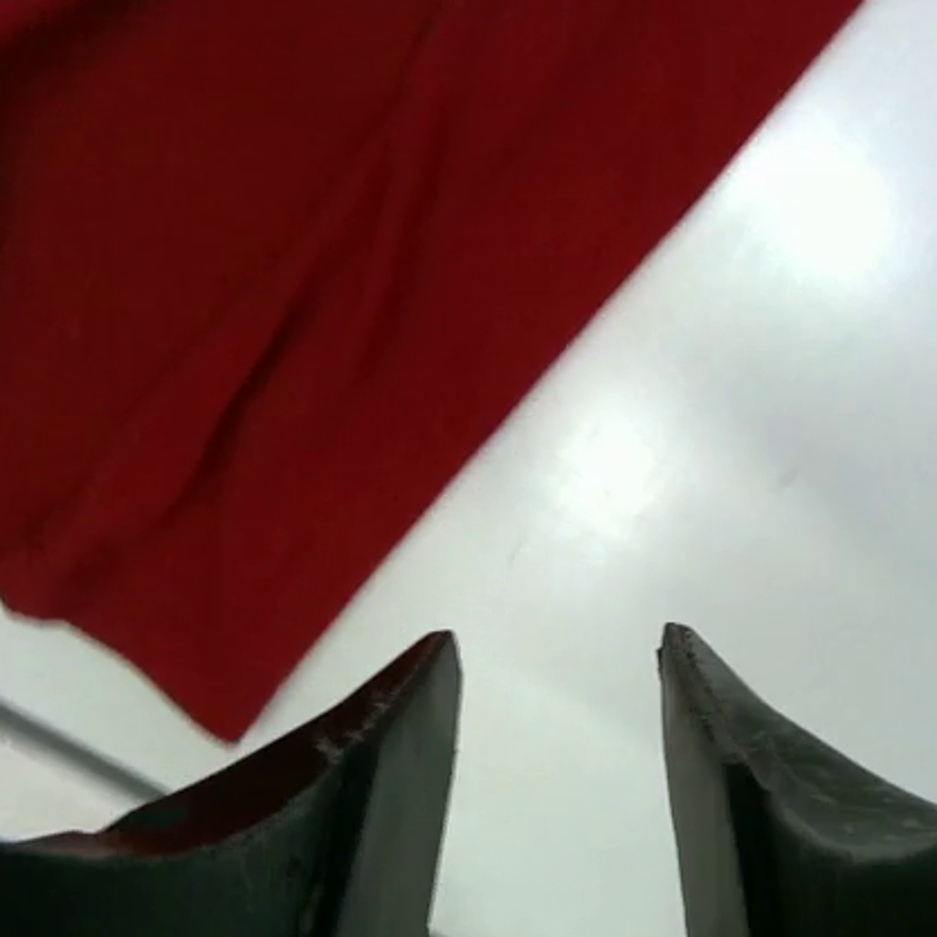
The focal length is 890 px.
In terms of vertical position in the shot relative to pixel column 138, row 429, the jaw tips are further down.
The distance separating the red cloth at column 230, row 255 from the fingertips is 15.9 cm.
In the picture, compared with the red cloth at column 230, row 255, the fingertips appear lower.
